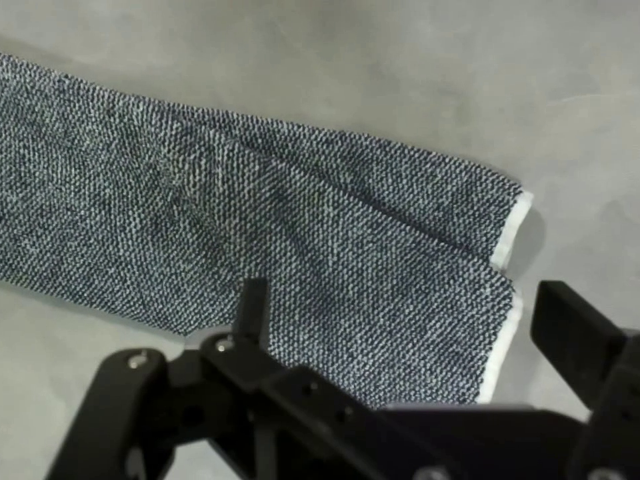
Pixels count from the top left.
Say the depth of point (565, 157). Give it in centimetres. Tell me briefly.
The camera is 29.2 cm from point (565, 157).

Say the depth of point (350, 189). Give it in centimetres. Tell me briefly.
The camera is 28.1 cm from point (350, 189).

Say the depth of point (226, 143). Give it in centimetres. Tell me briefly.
The camera is 26.9 cm from point (226, 143).

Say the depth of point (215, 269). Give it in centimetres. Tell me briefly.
The camera is 27.8 cm from point (215, 269).

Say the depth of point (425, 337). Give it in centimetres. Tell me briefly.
The camera is 27.3 cm from point (425, 337).

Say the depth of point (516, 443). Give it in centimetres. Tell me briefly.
The camera is 8.7 cm from point (516, 443).

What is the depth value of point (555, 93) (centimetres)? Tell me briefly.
Roughly 28.7 cm.

